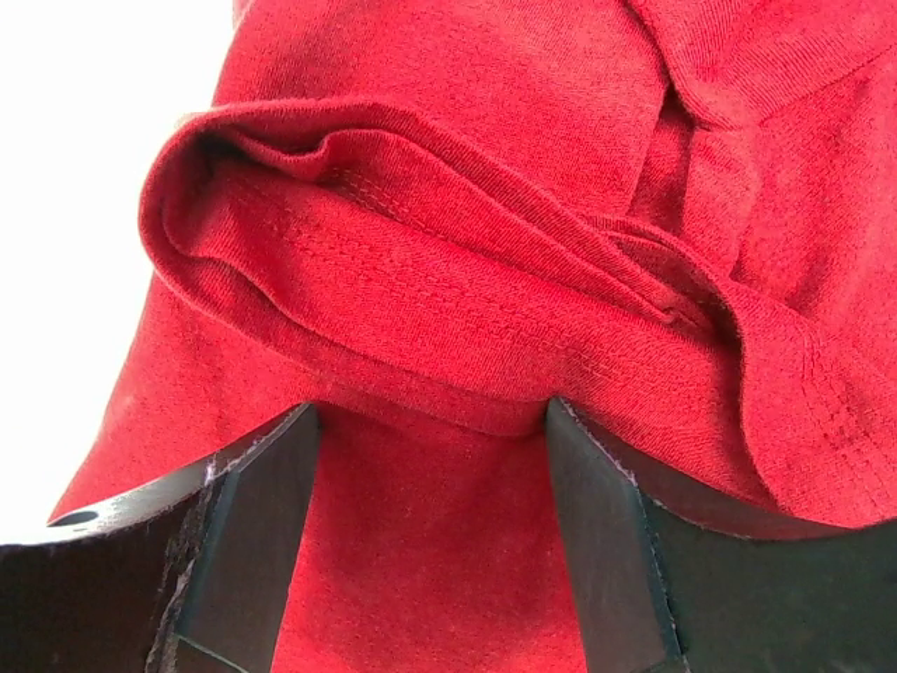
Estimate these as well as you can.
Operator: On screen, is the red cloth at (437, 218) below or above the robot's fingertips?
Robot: above
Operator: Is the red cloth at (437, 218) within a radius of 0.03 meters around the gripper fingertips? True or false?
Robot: false
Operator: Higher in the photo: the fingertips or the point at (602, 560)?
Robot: the fingertips
